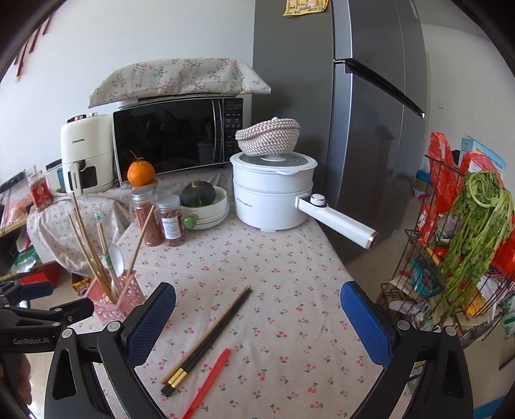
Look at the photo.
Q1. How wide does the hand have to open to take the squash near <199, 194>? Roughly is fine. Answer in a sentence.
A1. A grasp on the squash near <199, 194> requires a jaw opening of about 10 centimetres.

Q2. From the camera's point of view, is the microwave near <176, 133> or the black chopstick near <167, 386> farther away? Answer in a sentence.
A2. Comparing the black chopstick near <167, 386> with the microwave near <176, 133>, the object at greater depth is the microwave.

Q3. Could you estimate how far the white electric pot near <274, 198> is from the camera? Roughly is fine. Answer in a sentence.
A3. From the lens, the white electric pot near <274, 198> is about 47 centimetres away.

